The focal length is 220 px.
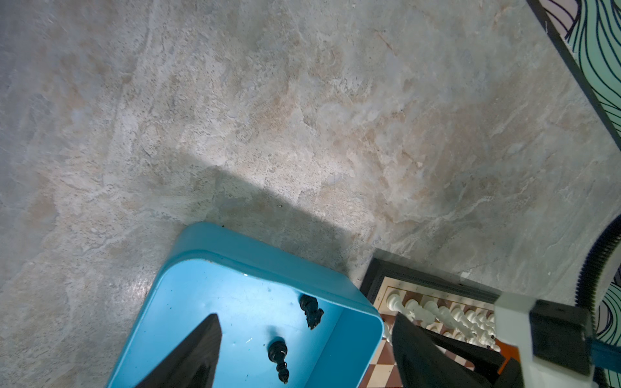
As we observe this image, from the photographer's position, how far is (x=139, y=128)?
0.498 feet

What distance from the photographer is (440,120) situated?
24.4cm

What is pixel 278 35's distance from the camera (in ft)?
0.557

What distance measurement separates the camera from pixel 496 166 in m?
0.293

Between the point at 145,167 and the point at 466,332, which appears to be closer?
the point at 145,167

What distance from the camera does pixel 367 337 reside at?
20.4cm

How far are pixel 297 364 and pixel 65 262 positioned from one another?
0.222 m

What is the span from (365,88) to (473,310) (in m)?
0.334

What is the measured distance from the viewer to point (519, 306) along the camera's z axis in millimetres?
159

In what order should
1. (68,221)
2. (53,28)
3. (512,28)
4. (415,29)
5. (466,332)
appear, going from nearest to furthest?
(53,28)
(68,221)
(415,29)
(512,28)
(466,332)

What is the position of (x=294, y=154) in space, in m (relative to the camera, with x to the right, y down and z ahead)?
(-0.011, -0.038, 0.194)

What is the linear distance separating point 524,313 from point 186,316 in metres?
0.258

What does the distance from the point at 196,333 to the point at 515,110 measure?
15.90 inches

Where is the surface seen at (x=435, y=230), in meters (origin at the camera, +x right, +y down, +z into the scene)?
(0.164, 0.036, 0.277)

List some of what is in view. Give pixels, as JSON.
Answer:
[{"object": "shallow blue plastic square tray", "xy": [268, 262]}]

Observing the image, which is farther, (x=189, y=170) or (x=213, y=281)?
(x=213, y=281)

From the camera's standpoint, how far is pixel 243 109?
0.172 m

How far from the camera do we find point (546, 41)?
27.8 centimetres
